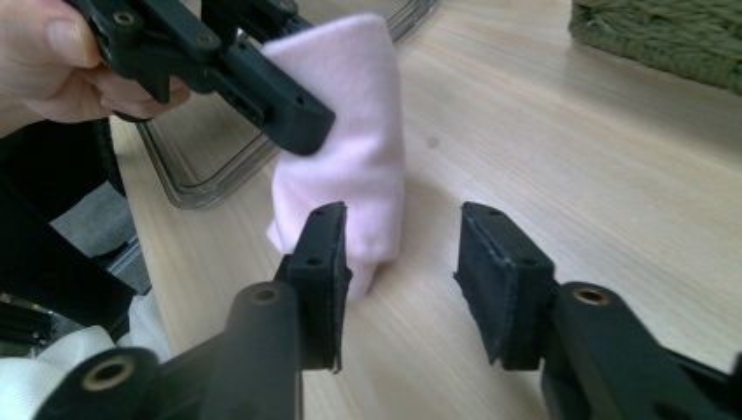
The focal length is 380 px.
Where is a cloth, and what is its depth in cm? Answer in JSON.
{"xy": [338, 56], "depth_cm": 11.7}
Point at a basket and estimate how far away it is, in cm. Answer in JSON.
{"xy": [678, 35], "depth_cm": 13.1}
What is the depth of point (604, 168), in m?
0.135
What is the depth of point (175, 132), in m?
0.261
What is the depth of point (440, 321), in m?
0.132
